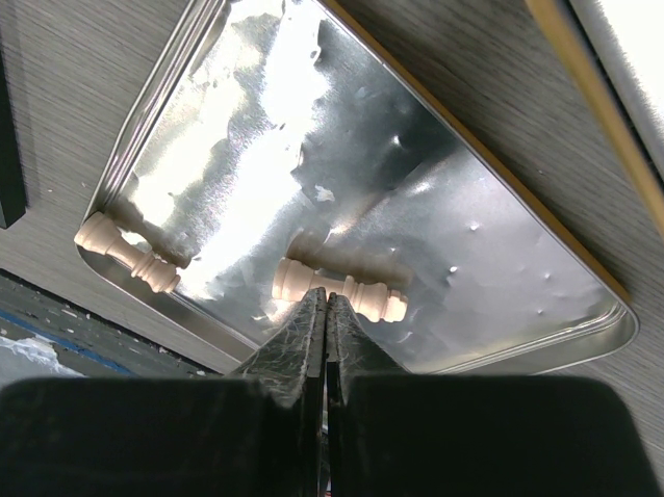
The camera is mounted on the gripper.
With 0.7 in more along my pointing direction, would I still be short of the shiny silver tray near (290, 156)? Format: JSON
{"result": true}

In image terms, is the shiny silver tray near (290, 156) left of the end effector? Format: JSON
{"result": true}

